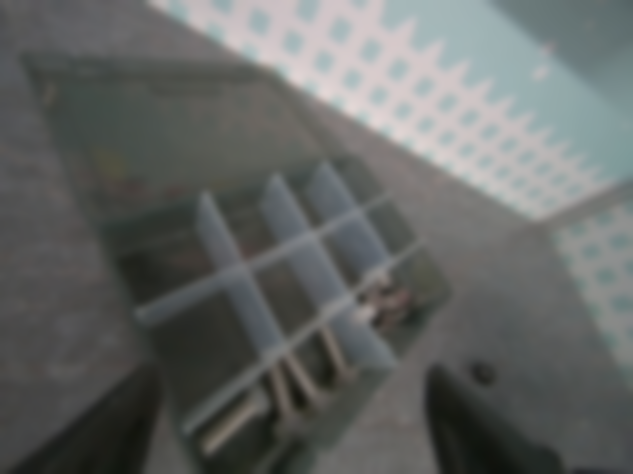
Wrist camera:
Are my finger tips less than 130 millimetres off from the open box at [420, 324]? No
